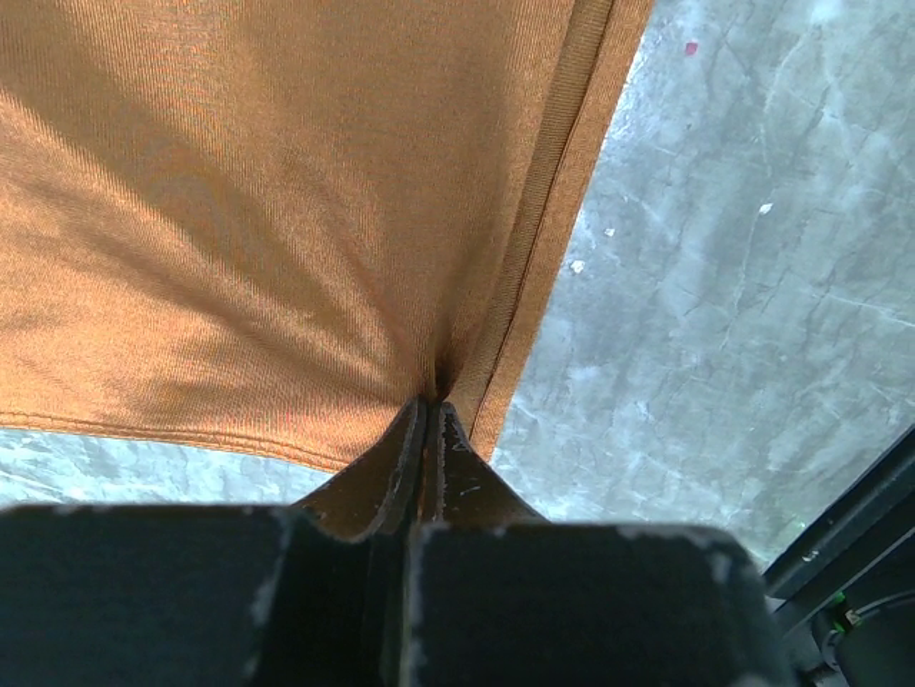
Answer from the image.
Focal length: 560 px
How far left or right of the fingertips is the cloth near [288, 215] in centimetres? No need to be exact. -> left 3
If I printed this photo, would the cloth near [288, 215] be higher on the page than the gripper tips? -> yes
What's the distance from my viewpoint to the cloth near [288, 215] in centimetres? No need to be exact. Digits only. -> 13
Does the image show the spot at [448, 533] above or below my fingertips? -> below
